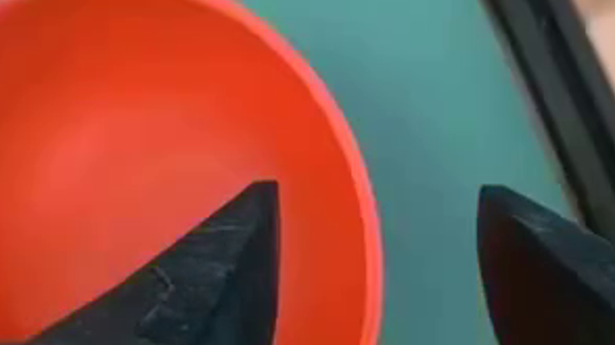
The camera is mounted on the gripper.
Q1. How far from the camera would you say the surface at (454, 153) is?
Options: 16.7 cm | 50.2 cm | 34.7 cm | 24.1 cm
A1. 24.1 cm

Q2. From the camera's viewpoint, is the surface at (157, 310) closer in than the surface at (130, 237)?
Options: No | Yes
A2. Yes

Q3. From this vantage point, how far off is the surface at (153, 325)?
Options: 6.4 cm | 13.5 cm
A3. 6.4 cm

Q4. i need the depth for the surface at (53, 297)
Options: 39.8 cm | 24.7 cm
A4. 24.7 cm

